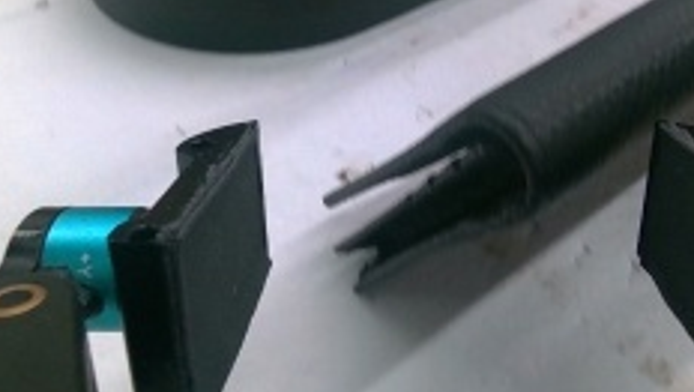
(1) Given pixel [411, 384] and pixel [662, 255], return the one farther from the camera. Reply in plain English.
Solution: That's pixel [411, 384].
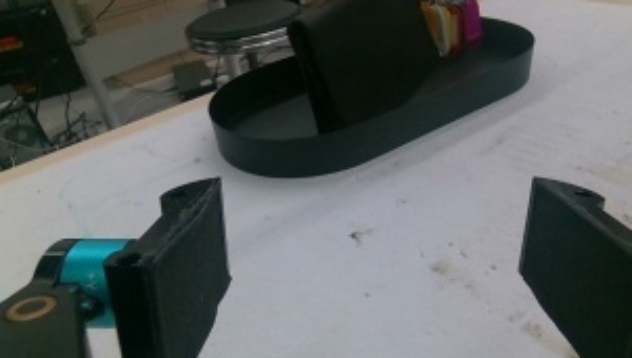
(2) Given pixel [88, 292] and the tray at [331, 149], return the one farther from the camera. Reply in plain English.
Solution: That's the tray at [331, 149].
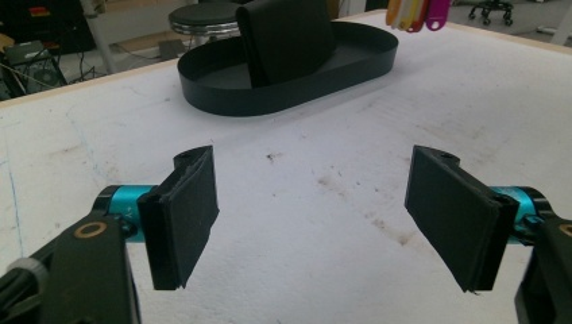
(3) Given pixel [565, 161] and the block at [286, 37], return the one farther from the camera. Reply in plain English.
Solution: That's the block at [286, 37].
